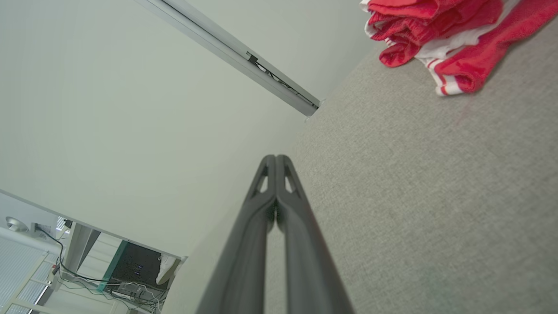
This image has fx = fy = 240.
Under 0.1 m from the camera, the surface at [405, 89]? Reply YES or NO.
NO
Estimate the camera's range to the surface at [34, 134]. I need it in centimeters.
77.1 cm
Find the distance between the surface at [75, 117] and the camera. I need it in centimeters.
73.8 cm
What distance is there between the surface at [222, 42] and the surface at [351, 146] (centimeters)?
51.1 cm
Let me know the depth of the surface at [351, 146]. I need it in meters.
0.275 m
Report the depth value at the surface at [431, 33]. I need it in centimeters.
19.5 cm
